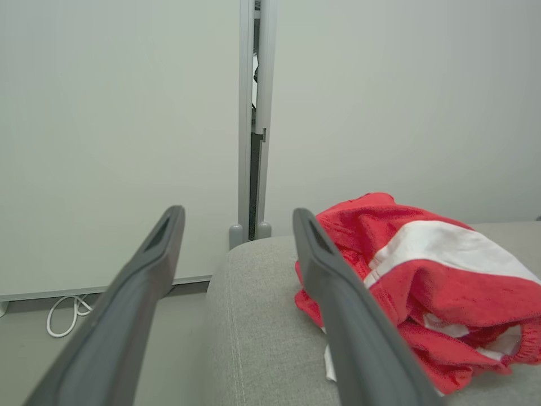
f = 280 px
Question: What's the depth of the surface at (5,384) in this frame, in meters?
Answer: 0.520 meters, roughly.

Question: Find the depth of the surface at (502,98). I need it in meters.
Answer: Estimated at 0.805 meters.

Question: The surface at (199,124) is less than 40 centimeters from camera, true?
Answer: no

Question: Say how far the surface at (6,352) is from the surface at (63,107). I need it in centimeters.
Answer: That's roughly 61.1 centimeters.

